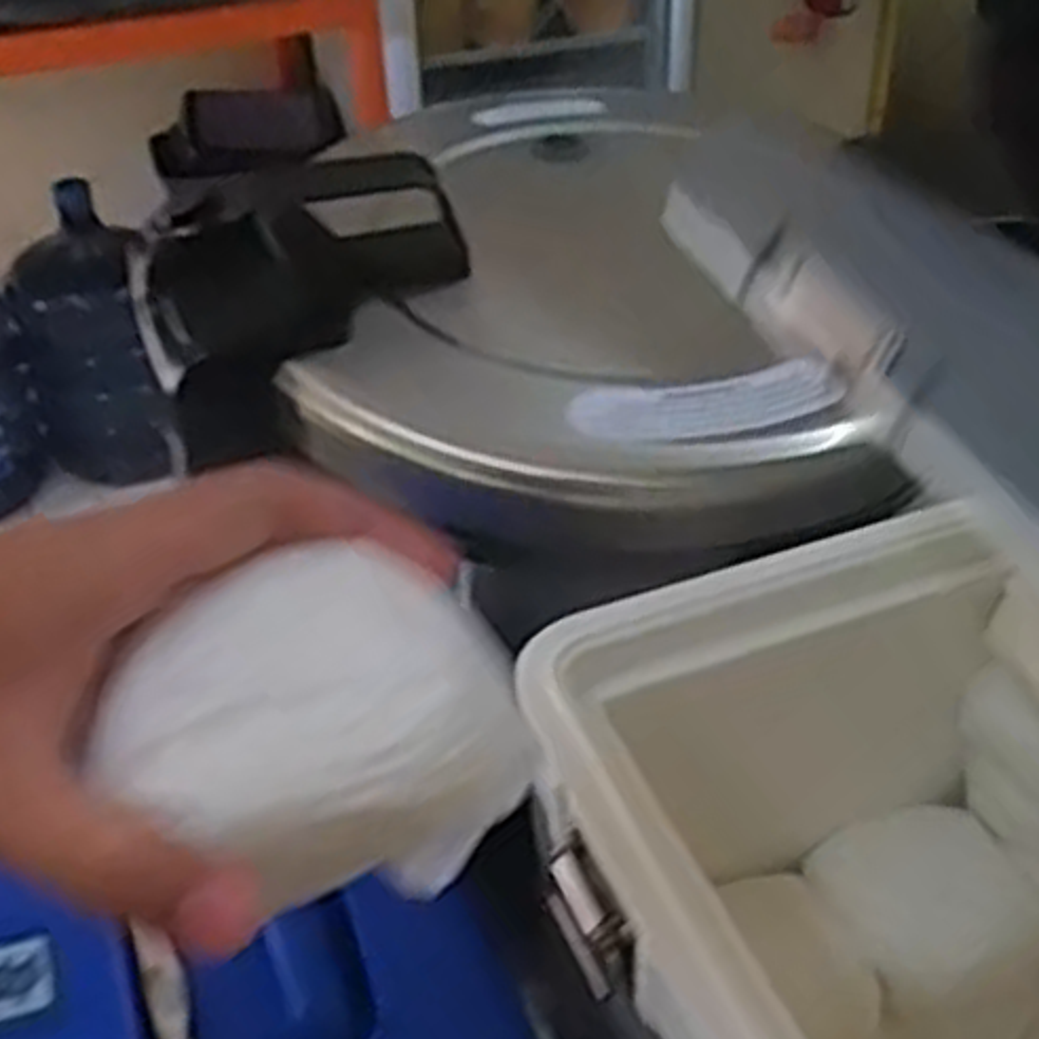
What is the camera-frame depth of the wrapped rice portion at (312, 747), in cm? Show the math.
Opposite edges: (141, 627), (465, 861)
Actual size parallel to the image plane ~ 8.9 cm
Size in pixels = sqrt((465 - 141)**2 + (861 - 627)**2) = 400 px
Focal length ~ 1400 px
Depth = focal length * actual size / size in pixels = 1400 * 8.9 / 400 = 31.1 cm
